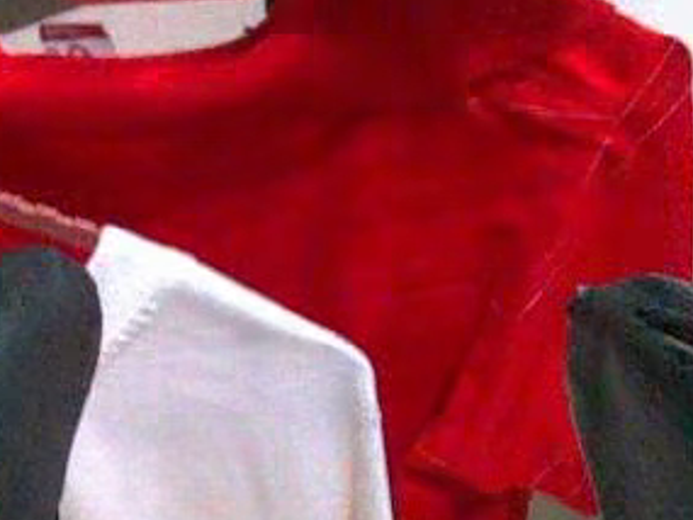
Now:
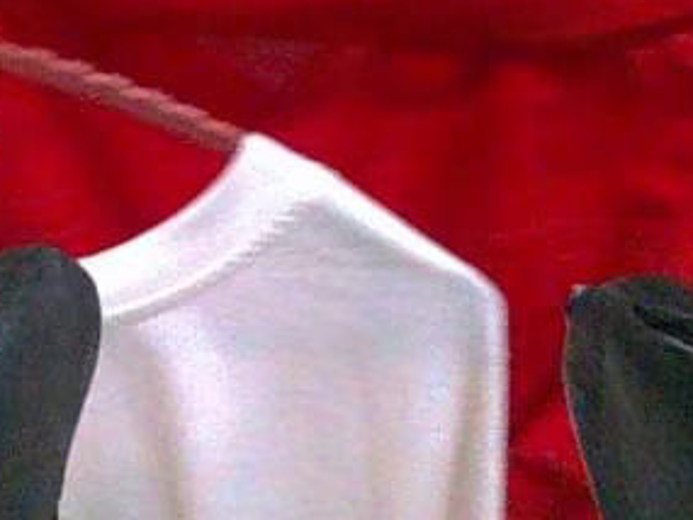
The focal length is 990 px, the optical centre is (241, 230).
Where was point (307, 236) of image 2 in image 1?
[172, 321]
